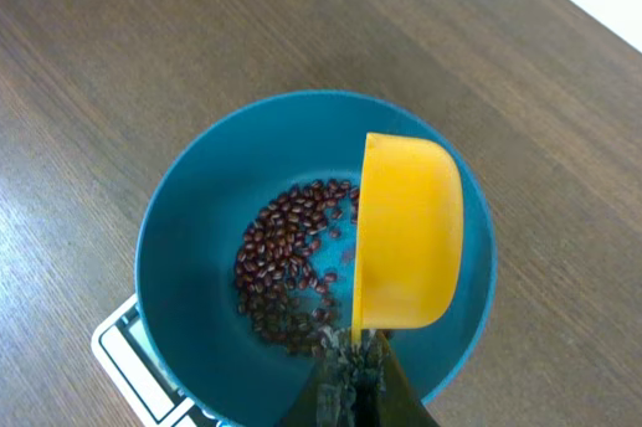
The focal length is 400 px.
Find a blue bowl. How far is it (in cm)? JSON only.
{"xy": [287, 142], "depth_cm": 24.0}
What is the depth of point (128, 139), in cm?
31.7
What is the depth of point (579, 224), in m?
0.31
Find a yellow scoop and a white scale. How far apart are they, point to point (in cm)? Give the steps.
Yellow scoop: pixel (409, 246), depth ~ 9.3 cm
White scale: pixel (160, 404), depth ~ 24.1 cm
Offset across the image ~ 17.3 cm
Depth offset = 24.1 - 9.3 = 14.8 cm
Total distance = sqrt(offset across the image**2 + depth offset**2) = sqrt(17.3**2 + 14.8**2) = 22.8 cm
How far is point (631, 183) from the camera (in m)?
0.32
